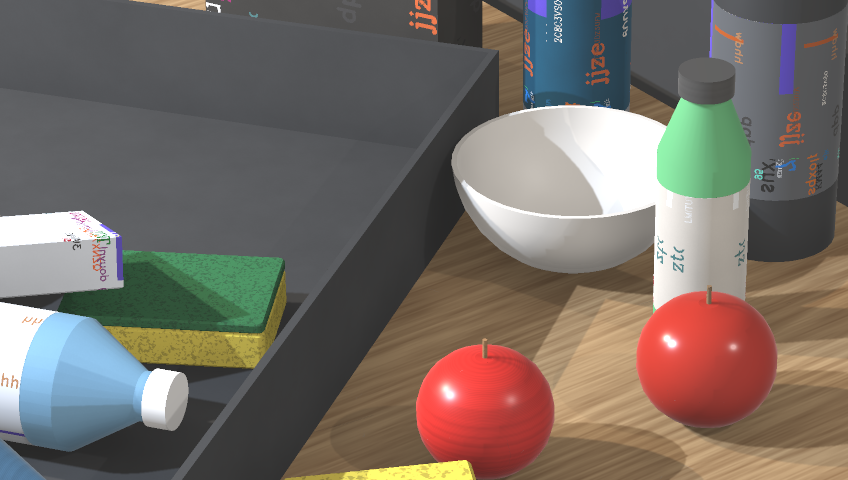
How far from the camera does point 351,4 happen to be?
1.847m

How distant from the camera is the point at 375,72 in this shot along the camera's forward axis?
183.0cm

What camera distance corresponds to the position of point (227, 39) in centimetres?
185.4

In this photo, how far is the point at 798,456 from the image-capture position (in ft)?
5.077

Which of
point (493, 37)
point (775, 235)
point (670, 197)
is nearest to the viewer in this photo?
point (670, 197)

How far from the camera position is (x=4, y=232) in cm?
159.7

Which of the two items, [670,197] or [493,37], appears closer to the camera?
[670,197]

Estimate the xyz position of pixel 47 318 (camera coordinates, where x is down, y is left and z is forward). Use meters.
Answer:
(0.040, 0.192, 1.537)

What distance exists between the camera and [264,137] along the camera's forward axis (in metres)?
1.862

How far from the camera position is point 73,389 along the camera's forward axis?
1.516 metres

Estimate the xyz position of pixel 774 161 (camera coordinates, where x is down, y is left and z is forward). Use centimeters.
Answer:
(-4.4, -19.7, 169.2)

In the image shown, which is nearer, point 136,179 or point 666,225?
point 666,225

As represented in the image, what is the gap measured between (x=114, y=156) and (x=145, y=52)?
0.251ft

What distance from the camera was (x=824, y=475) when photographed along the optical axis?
5.026ft

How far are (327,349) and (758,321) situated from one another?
0.225 meters

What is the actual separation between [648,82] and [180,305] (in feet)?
2.343

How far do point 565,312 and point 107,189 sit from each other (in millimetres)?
306

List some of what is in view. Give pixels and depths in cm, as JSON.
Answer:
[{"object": "sponge", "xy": [190, 307], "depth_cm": 162.5}]
